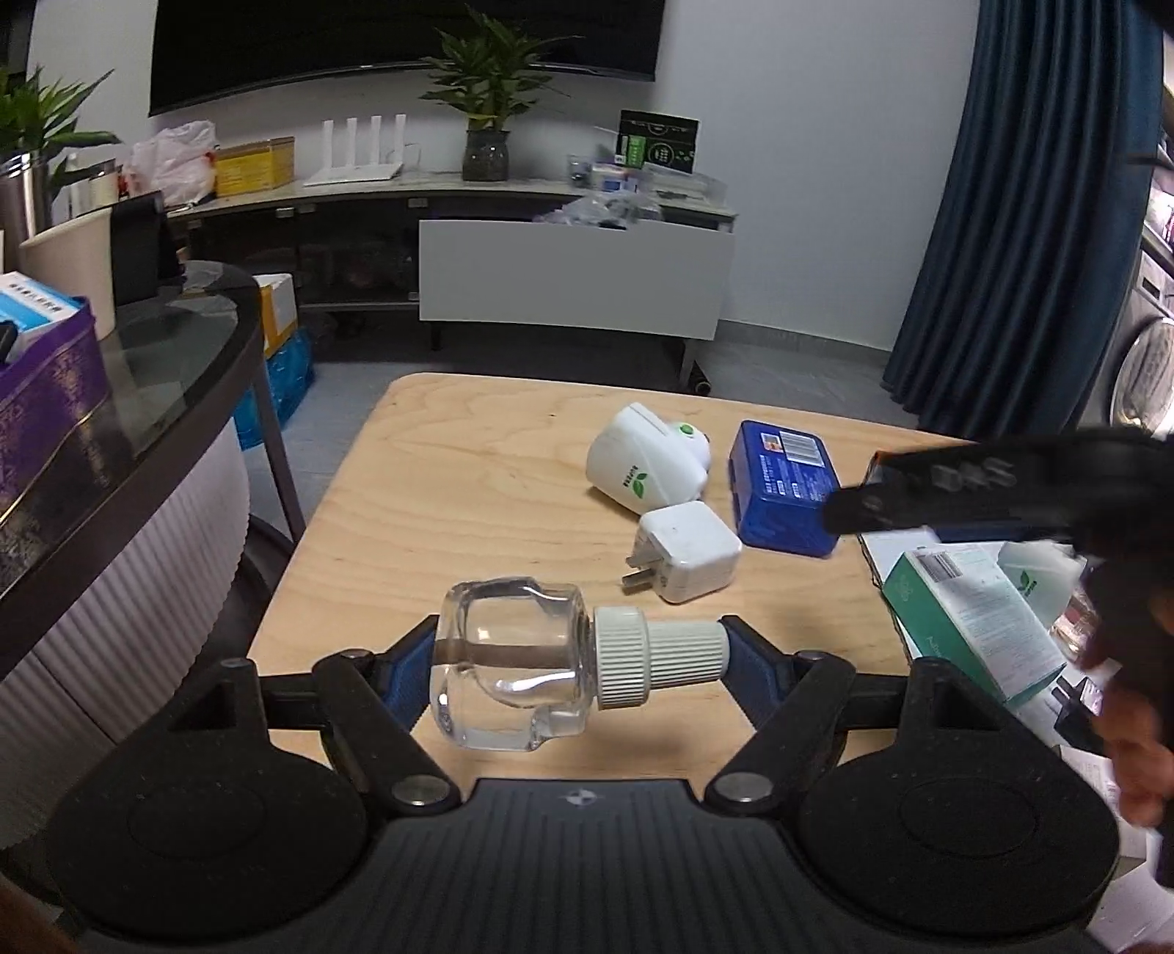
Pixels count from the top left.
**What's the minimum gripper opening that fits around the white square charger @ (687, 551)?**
approximately 5.2 cm

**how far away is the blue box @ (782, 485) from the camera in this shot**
approximately 28.3 cm

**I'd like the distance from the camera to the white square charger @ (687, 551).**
approximately 24.2 cm

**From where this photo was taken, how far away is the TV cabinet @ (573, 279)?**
approximately 97.3 cm

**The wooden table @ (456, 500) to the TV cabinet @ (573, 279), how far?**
approximately 79.9 cm

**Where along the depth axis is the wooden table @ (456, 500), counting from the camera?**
approximately 29.3 cm

